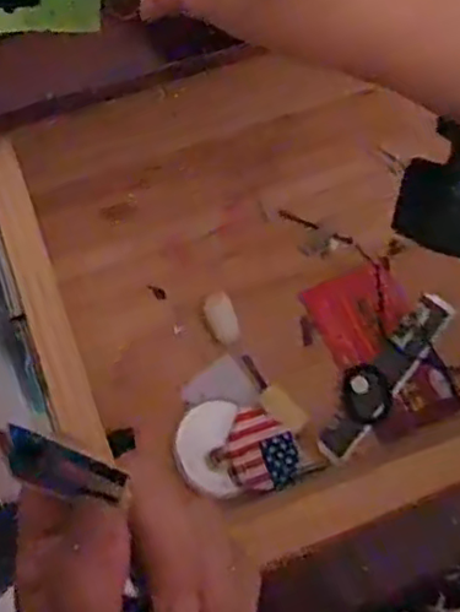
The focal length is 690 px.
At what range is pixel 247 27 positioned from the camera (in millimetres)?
282

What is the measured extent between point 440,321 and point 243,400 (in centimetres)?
12.2

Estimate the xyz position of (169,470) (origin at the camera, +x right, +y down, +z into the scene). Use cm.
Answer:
(-3.2, 8.1, 36.4)

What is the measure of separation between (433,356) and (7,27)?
286mm

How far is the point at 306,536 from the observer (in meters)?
0.365

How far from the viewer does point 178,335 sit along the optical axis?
388mm

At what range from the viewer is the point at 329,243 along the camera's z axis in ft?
1.368

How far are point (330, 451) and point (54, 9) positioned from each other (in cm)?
26.2

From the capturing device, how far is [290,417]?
385 millimetres

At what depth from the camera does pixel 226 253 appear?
399 millimetres

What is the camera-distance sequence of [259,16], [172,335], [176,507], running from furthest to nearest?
[172,335], [176,507], [259,16]

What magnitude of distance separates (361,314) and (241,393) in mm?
84

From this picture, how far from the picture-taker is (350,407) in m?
0.395

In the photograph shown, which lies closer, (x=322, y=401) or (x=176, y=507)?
(x=176, y=507)

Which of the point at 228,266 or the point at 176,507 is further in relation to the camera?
the point at 228,266

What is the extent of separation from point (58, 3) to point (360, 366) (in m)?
0.249

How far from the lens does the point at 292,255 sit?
408mm

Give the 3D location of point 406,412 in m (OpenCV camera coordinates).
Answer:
(0.092, 0.054, 0.400)

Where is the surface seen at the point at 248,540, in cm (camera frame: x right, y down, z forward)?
(0.6, 10.8, 35.6)

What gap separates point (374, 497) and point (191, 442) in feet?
0.314

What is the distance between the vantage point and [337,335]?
40.3 centimetres

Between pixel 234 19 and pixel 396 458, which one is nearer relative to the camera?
pixel 234 19

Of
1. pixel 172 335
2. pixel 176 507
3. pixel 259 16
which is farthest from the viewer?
pixel 172 335
